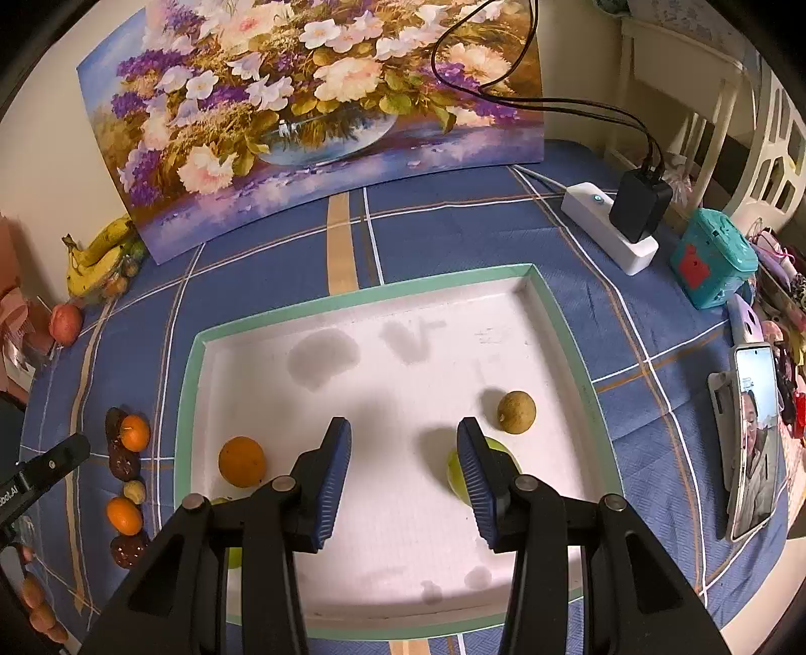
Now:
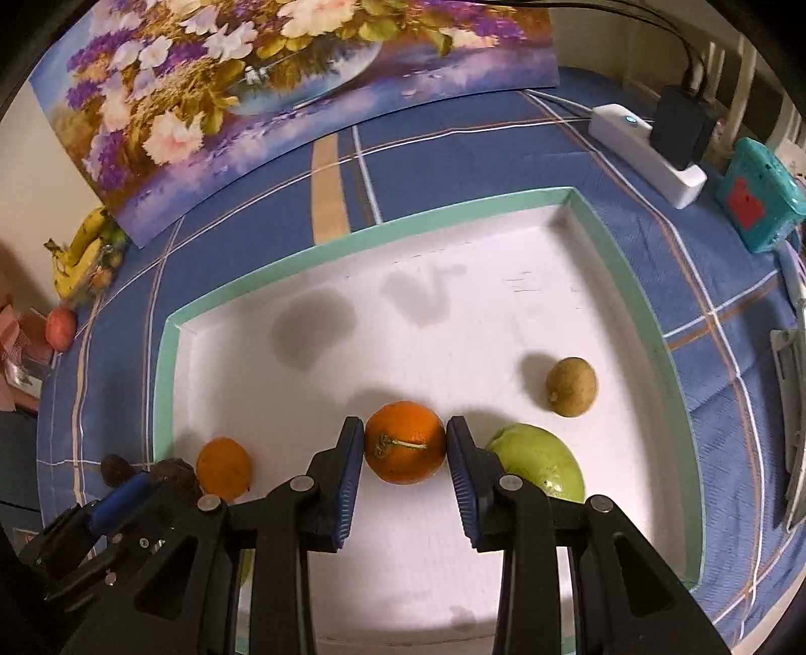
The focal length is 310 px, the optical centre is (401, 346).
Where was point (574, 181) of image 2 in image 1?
[539, 255]
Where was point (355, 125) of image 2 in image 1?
[366, 187]
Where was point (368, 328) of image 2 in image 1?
[368, 362]
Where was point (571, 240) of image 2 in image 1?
[529, 304]
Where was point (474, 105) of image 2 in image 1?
[467, 179]
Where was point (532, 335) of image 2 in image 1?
[490, 376]
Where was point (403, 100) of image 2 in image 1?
[408, 169]
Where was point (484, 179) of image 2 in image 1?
[467, 251]
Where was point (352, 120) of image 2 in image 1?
[363, 182]
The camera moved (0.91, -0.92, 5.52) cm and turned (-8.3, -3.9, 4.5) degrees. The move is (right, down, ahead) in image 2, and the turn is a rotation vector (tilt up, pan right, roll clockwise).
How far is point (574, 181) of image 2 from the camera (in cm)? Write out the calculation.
Same point in image 1: (539, 255)
Lens distortion: too large to triangulate
Estimated depth ≈ 17.9 cm
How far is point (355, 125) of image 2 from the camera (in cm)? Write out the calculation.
Same point in image 1: (366, 187)
Lens distortion: too large to triangulate
Estimated depth ≈ 26.4 cm
